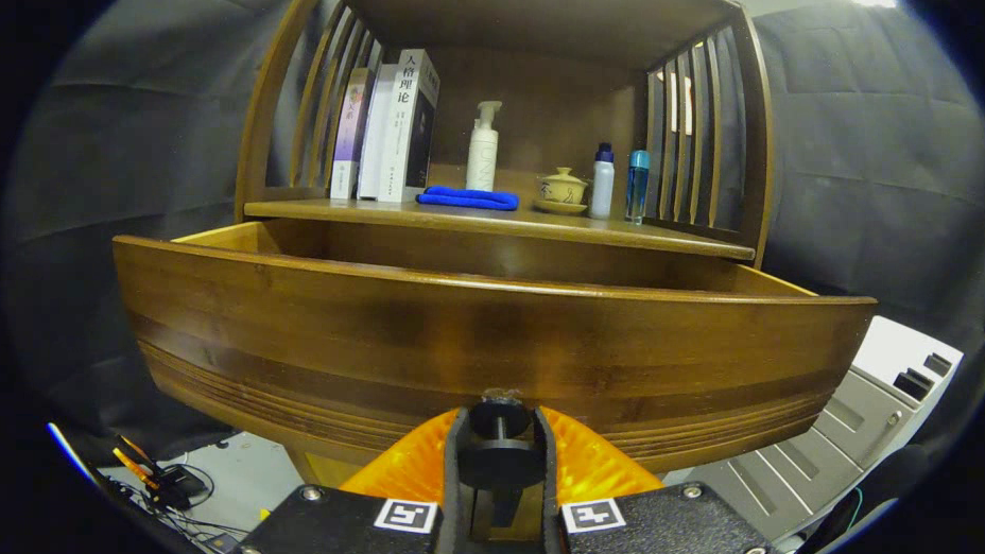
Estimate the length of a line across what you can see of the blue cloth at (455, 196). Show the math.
Real size ~ 13.6 cm
Endpoints: (421, 194), (517, 202)
Size in the image = sqrt((517 - 421)**2 + (202 - 194)**2) = 96 px
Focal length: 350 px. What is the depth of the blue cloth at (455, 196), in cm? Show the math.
Depth = focal length * real size / size in the image = 350 * 13.6 / 96 = 49.6 cm
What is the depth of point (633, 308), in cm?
13.7
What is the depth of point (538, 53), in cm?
54.3
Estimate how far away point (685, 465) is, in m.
0.15
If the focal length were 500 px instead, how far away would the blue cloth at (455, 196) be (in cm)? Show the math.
Depth = focal length * real size / size in the image = 500 * 13.6 / 96 = 70.8 cm
